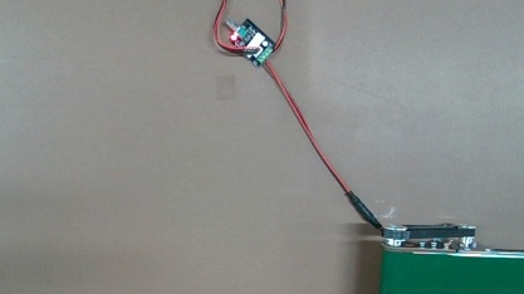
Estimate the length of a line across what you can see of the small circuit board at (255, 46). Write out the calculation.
Actual size ≈ 5.1 cm
Endpoints: (236, 27), (267, 57)
Size in pixels = sqrt((267 - 236)^2 + (57 - 27)^2) = 43 px
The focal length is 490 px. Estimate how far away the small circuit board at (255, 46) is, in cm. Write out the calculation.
Depth = focal length * actual size / size in pixels = 490 * 5.1 / 43 = 58.1 cm
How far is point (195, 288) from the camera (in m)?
0.625
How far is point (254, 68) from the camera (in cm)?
59.3
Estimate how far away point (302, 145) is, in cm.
60.6
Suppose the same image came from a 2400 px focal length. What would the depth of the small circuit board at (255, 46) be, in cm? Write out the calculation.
Depth = focal length * actual size / size in pixels = 2400 * 5.1 / 43 = 284.7 cm
